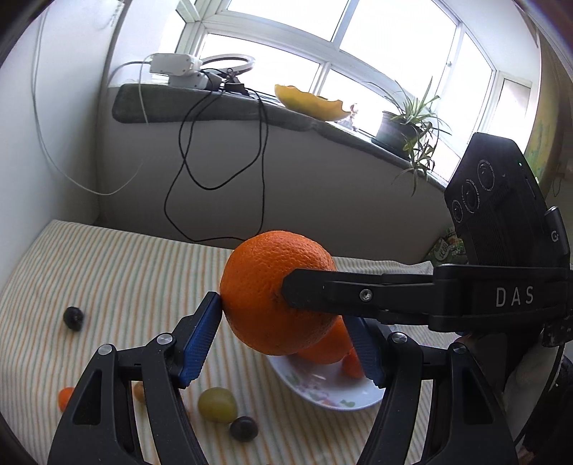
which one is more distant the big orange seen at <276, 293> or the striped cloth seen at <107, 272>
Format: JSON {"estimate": "striped cloth"}
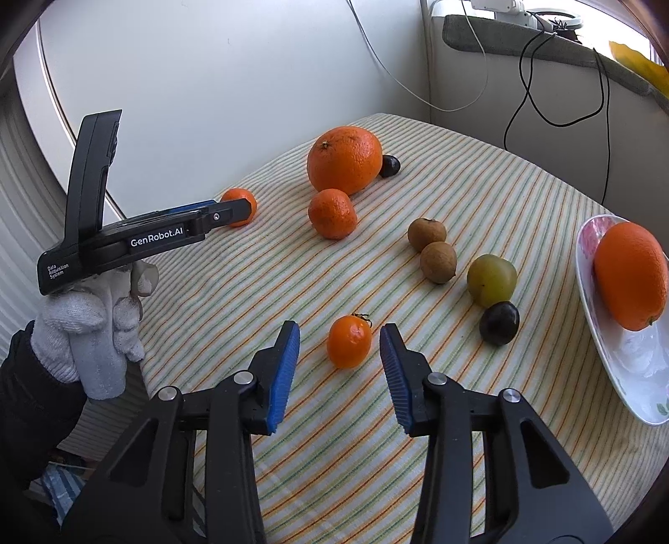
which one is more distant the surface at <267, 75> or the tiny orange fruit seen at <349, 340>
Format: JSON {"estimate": "surface at <267, 75>"}
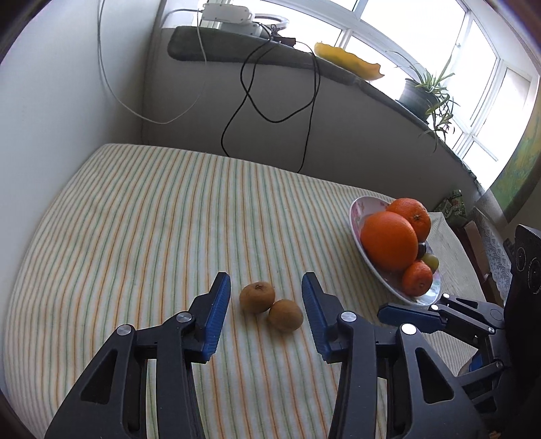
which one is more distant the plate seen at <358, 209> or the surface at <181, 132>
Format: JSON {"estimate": "surface at <181, 132>"}
